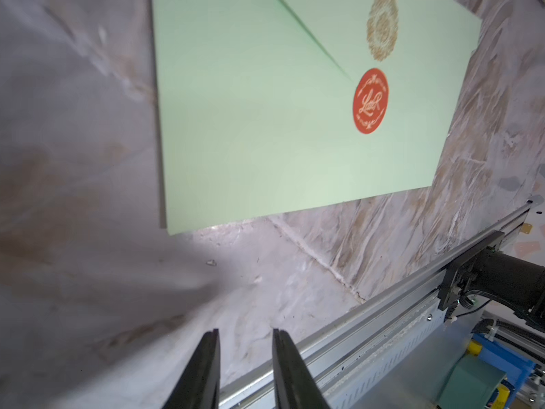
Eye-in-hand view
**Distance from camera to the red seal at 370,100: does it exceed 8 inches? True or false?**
False

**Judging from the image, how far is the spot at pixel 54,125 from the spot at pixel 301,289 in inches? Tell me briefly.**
~5.4 inches

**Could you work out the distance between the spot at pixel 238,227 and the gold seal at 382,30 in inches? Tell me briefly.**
4.7 inches

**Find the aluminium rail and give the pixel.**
384,318

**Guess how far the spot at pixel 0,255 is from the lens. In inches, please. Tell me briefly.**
2.2 inches, roughly.

